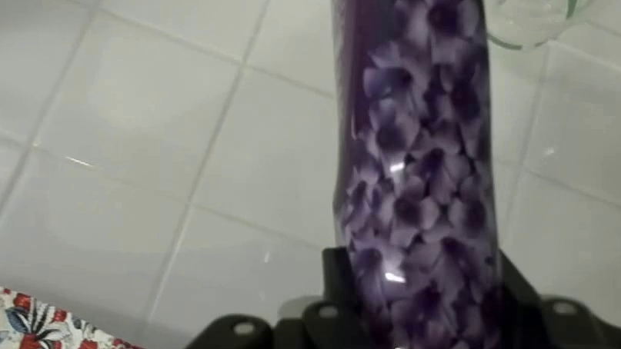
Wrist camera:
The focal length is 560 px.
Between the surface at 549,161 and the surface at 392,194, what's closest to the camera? The surface at 392,194, I think.
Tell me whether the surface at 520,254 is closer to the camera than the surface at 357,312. No.
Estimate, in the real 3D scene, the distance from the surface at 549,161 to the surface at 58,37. It's about 0.365 meters.
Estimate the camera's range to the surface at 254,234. Somewhere near 0.383 meters.
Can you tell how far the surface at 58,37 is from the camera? About 0.400 meters from the camera.
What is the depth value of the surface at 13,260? The depth is 0.359 meters.
